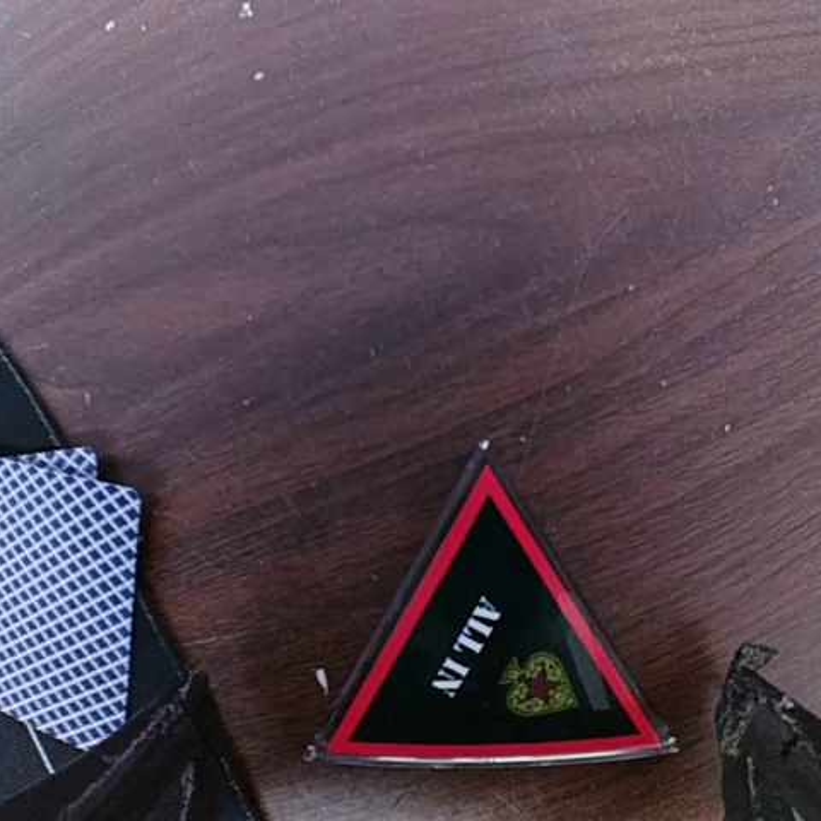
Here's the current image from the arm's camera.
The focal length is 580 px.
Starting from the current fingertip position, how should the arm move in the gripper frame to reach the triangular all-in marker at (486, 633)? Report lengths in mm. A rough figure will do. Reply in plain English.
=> To bring the fingertips to the triangular all-in marker at (486, 633), the gripper must move 3 mm to the right, 13 mm up and 8 mm forward.
